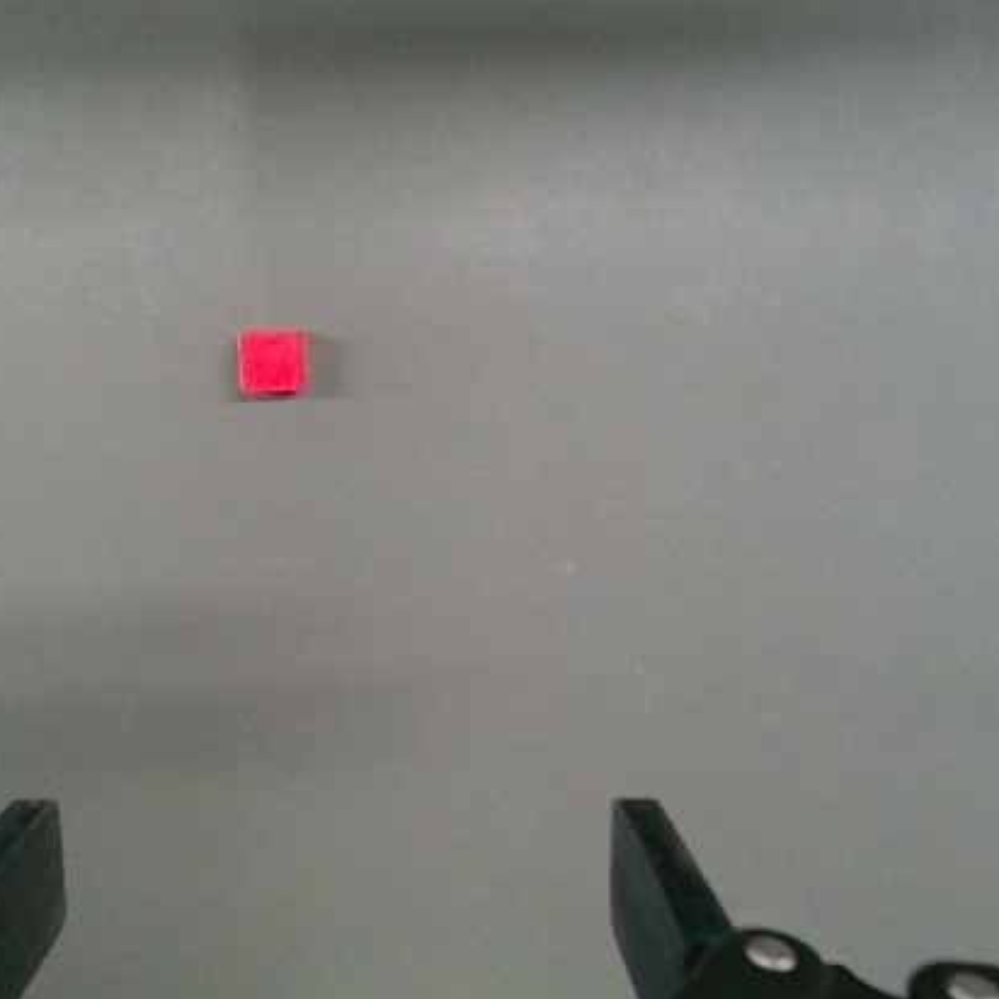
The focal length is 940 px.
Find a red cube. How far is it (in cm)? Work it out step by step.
Location: (272, 367)
Edge pixels: (238, 362), (304, 362)
Apparent size = 304 - 238 = 66 px
Actual size ≈ 4.1 cm
Distance from the camera = focal length · actual size / apparent size = 940 · 4.1 / 66 = 58.4 cm
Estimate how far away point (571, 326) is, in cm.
59.2
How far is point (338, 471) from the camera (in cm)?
61.1
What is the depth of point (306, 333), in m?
0.60
